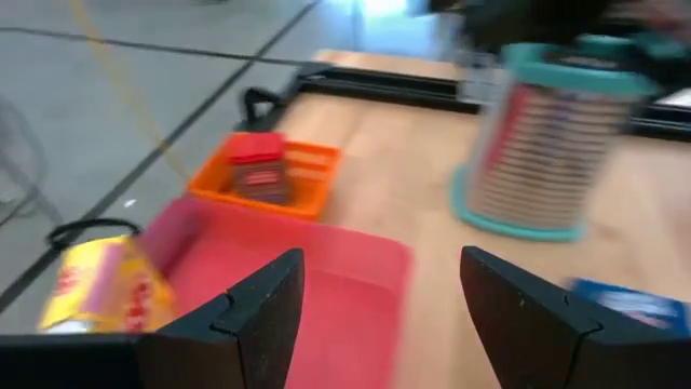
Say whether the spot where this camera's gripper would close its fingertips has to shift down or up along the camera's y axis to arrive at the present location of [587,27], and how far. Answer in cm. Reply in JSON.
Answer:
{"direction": "up", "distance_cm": 10.2}

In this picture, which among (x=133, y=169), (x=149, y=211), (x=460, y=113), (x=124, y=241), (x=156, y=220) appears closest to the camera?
(x=124, y=241)

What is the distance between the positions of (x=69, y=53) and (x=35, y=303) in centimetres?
231.4

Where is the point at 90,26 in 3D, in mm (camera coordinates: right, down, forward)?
(-2251, -1492, 3014)

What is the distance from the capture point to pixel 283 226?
0.347 meters

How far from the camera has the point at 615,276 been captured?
36.3 cm

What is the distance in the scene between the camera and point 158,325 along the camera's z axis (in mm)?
282

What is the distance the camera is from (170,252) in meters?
0.366

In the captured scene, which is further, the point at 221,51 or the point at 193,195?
the point at 221,51

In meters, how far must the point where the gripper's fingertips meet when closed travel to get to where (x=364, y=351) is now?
0.238

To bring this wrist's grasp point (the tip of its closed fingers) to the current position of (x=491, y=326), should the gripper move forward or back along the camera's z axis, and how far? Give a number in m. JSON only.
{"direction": "back", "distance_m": 0.022}

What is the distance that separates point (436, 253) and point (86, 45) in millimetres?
3468

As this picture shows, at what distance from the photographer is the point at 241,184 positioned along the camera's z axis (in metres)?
0.406

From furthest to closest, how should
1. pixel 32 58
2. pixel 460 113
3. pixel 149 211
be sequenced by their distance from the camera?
pixel 32 58 > pixel 149 211 > pixel 460 113

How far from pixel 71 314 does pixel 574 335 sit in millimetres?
258

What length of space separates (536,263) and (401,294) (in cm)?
15.5

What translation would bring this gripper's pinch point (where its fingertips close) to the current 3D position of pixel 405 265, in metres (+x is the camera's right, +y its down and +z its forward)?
(0.041, 0.042, 0.205)

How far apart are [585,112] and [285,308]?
32.9cm

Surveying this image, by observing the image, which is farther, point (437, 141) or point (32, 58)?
point (32, 58)

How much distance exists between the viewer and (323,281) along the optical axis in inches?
14.34

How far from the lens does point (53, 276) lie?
1.304 m

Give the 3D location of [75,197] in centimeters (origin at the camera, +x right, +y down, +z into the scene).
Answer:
(-126.7, -0.3, 160.3)

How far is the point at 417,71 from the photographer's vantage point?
2.151 feet

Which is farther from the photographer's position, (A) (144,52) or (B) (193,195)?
(A) (144,52)

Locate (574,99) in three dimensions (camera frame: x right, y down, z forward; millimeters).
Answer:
(195, -84, 298)

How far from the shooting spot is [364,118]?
0.571 m

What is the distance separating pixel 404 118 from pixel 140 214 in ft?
4.567
